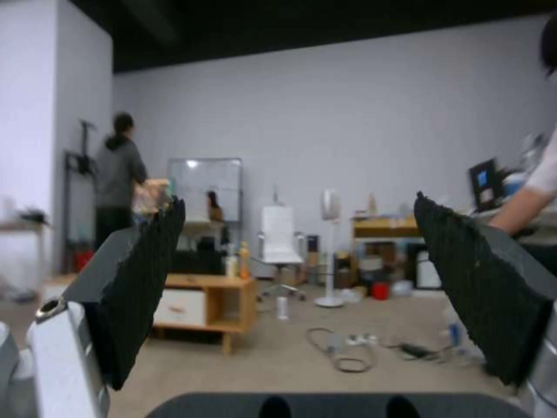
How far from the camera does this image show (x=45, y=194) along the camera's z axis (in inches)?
148.88

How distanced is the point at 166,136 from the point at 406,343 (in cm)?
508.2

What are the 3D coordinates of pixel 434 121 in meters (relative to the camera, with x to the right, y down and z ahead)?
(2.544, -1.091, 4.619)

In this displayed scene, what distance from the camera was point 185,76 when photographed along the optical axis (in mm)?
5544

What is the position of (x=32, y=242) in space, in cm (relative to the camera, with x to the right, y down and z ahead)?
(-313.5, 31.1, 356.8)

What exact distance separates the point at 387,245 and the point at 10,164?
5.418 metres

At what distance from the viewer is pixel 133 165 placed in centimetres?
310.7

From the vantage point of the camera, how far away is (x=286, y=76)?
5.174 m

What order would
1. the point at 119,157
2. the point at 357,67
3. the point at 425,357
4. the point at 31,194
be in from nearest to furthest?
the point at 425,357 < the point at 119,157 < the point at 31,194 < the point at 357,67

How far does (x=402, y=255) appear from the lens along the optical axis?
4356 mm

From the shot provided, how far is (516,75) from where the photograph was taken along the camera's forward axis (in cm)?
439.2

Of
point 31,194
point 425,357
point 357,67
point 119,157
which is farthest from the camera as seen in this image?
point 357,67

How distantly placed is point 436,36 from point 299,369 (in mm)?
4771

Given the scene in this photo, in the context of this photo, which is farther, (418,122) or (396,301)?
(418,122)

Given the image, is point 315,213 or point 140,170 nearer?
point 140,170

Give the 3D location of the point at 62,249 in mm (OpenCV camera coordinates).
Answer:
(-2968, 400, 3836)

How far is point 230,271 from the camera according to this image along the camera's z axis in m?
2.185

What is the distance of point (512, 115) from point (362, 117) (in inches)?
88.11

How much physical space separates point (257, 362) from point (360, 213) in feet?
8.498

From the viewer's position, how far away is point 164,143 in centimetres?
560.1

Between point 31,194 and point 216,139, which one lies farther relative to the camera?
point 216,139

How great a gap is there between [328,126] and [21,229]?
4242 mm

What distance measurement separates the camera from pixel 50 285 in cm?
221.9
